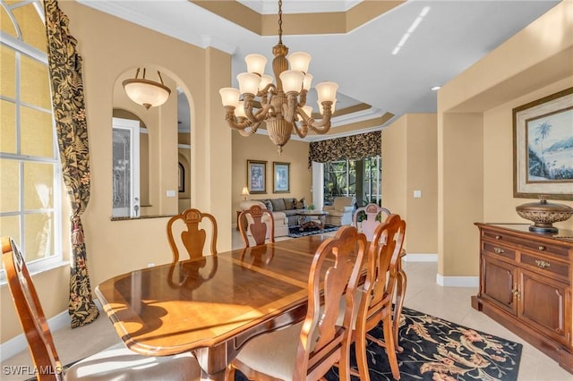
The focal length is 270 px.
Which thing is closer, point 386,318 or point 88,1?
point 386,318

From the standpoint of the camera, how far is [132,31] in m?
2.87

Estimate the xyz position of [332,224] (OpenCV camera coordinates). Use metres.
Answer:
(1.42, 1.04, 8.34)

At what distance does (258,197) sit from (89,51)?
624 centimetres

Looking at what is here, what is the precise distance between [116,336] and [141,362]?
145cm

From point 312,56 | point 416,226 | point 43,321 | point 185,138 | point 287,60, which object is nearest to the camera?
point 43,321

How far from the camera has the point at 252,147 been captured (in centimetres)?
840

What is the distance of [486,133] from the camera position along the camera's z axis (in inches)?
134

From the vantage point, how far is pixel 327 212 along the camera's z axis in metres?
7.92

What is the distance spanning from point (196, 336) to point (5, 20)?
2896 mm

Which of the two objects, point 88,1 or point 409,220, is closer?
point 88,1

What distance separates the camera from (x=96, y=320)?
2.54m

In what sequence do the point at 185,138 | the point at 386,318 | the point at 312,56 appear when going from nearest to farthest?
1. the point at 386,318
2. the point at 312,56
3. the point at 185,138

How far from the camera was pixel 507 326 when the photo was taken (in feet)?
8.07

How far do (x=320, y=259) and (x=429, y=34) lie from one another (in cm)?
316

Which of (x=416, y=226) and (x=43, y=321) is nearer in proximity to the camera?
(x=43, y=321)

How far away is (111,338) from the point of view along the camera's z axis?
89.0 inches

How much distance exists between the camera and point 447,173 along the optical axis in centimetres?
350

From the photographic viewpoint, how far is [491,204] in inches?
134

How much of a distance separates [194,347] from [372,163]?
8.02 metres

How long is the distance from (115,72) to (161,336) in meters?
2.83

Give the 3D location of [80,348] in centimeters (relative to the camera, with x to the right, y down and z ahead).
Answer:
(-162, 124, 212)

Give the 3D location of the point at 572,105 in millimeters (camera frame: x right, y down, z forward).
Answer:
(2489, -744, 2352)
